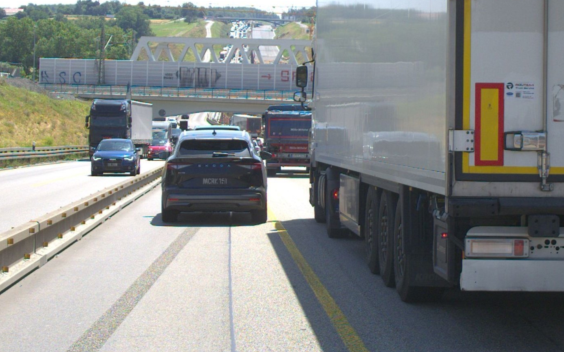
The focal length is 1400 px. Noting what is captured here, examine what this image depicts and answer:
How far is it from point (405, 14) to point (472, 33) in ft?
12.3

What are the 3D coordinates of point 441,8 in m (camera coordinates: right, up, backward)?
(1.19, 1.25, -10.50)

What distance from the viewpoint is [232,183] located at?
23.0 meters

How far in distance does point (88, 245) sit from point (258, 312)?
7.69m

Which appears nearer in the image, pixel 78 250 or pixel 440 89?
pixel 440 89

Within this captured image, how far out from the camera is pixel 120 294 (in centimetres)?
1309

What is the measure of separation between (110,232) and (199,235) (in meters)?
1.45

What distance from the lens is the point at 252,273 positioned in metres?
15.2

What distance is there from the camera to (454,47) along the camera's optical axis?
389 inches

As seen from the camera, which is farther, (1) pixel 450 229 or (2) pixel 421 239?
(2) pixel 421 239

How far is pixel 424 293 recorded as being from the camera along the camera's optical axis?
39.6 feet

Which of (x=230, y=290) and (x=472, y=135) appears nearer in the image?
(x=472, y=135)

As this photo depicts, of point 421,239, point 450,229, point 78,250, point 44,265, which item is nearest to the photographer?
point 450,229

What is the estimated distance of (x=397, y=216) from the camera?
14263mm

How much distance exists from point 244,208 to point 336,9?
11.9ft

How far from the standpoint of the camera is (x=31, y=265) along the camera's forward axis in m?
14.3

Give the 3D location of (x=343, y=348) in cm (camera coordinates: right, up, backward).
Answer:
(44, -122, -998)

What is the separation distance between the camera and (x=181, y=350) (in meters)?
9.81

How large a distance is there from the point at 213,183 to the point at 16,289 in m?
9.99

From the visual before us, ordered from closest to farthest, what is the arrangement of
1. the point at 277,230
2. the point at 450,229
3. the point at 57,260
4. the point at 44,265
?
the point at 450,229
the point at 44,265
the point at 57,260
the point at 277,230

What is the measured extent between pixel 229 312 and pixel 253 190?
11.1m

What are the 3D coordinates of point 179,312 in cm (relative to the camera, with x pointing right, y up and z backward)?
(-86, -115, -1176)

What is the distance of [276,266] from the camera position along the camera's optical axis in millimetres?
15996
